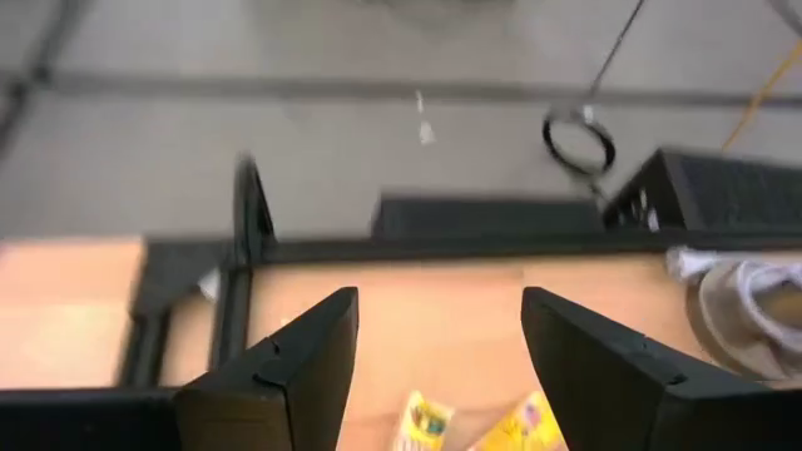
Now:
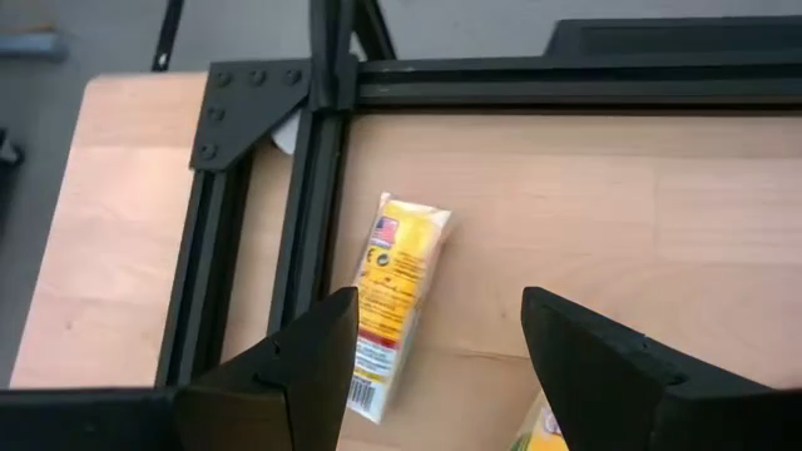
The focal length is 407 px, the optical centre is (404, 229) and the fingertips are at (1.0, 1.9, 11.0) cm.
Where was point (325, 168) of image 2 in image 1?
[240, 306]
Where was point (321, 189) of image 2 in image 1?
[238, 320]
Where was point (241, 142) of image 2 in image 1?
[173, 291]
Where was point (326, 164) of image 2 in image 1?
[241, 303]
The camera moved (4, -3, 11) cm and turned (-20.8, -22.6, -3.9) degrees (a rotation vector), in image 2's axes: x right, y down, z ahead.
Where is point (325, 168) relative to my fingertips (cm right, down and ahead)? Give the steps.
In image 1: (240, 306)
Lens distortion: small
Without the rotation = (240, 306) rotated by (20.8, 22.6, 3.9) degrees = (410, 149)
Parallax in x = 410 - 325 = 85 px
Pixels from centre = 410 - 404 = 6 px
Depth = (focal length * move right - pixels from centre * move ahead) / parallax = (407 * 4 - 6 * 11) / 85 = (1628 - 66) / 85 = 1562 / 85 = 18.4 cm
Right of the camera = (x - centre x) * depth / focal length = (325 - 404) * 18.4 / 407 = -3.6 cm
Down from the camera = (y - centre y) * depth / focal length = (168 - 229) * 18.4 / 407 = -2.8 cm
From the fingertips = (right, down, depth) - fingertips = (-3.6, -2.8, 18.4) - (1.0, 1.9, 11.0) = (-4.6, -4.7, 7.4) cm
Between the fingers? no
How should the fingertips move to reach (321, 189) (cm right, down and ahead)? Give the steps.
In image 1: (238, 320)
Lens distortion: small
Without the rotation = (238, 320) rotated by (20.8, 22.6, 3.9) degrees = (409, 162)
Parallax in x = 409 - 321 = 88 px
Pixels from centre = 409 - 404 = 5 px
Depth = (focal length * move right - pixels from centre * move ahead) / parallax = (407 * 4 - 5 * 11) / 88 = (1628 - 55) / 88 = 1573 / 88 = 17.9 cm
Right of the camera = (x - centre x) * depth / focal length = (321 - 404) * 17.9 / 407 = -3.7 cm
Down from the camera = (y - centre y) * depth / focal length = (189 - 229) * 17.9 / 407 = -1.8 cm
From the fingertips = (right, down, depth) - fingertips = (-3.7, -1.8, 17.9) - (1.0, 1.9, 11.0) = (-4.7, -3.7, 6.9) cm
Between the fingers? no
